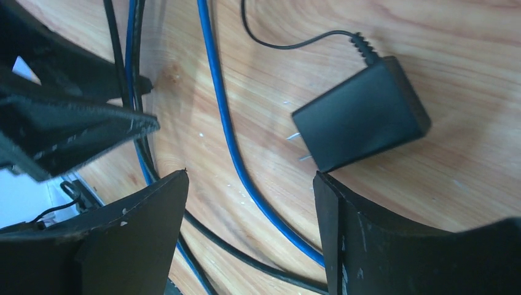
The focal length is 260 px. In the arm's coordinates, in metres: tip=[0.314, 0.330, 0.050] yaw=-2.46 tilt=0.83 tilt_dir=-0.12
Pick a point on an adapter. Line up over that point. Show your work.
Adapter: pixel (366, 117)
Going straight down, the gripper lands at: (280, 160)
Error right in the picture: about 0.057 m
Error up in the picture: about 0.040 m
Picture right, in the arm's axes = (cos(yaw), sin(yaw)) = (cos(-2.46), sin(-2.46)) = (-0.777, -0.630)
Picture up, in the arm's axes = (-sin(yaw), cos(yaw)) = (0.630, -0.777)
Move = error right * picture right + error up * picture up = 0.057 * (-0.777, -0.630) + 0.040 * (0.630, -0.777) = (-0.019, -0.067) m
New position = tip + move = (0.314, 0.330) + (-0.019, -0.067) = (0.295, 0.263) m
Distance to move = sqrt((-0.019)^2 + (-0.067)^2) = 0.070 m
Lined up before moving (within 0.02 m)? 0.070 >= 0.02, so no
